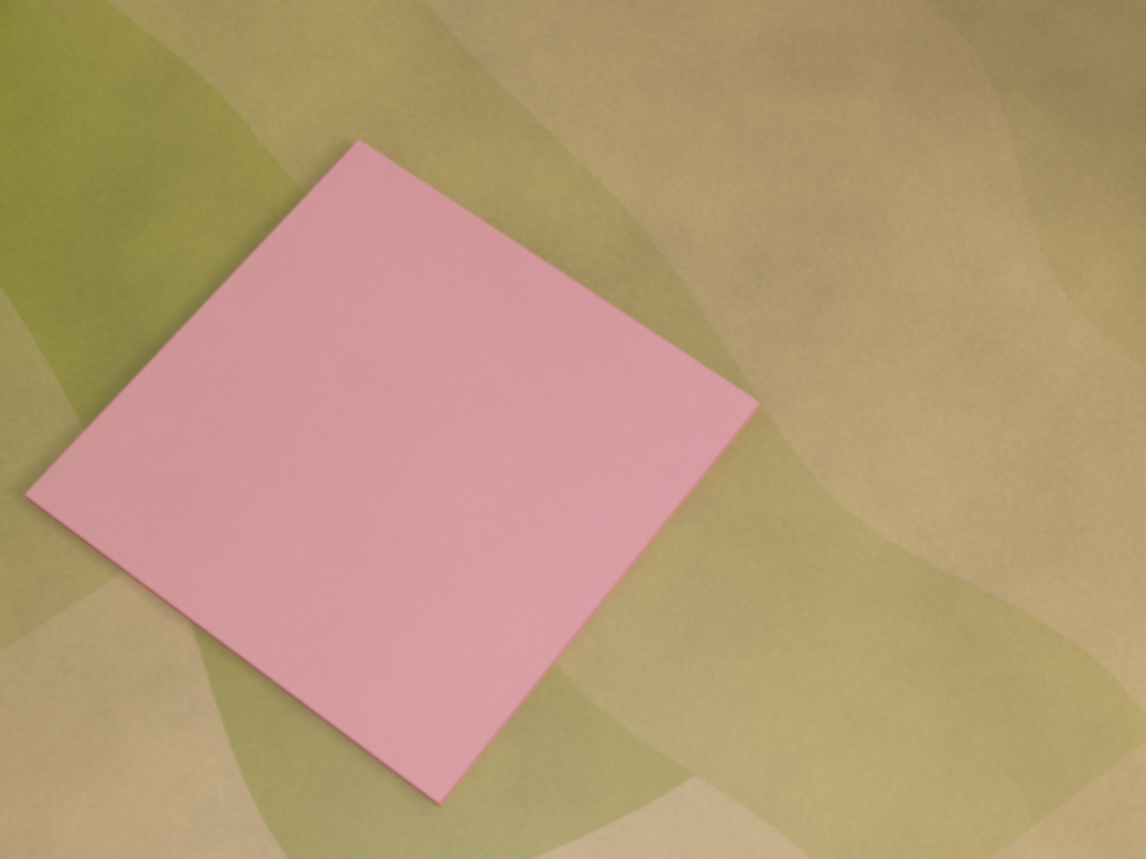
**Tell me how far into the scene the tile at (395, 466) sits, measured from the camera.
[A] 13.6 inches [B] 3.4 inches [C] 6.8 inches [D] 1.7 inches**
[A] 13.6 inches

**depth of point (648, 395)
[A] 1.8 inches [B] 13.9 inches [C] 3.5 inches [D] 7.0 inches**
[B] 13.9 inches

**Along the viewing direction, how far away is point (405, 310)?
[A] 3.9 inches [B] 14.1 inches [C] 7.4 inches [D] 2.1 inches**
[B] 14.1 inches

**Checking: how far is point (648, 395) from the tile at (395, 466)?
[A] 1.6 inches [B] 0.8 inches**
[A] 1.6 inches

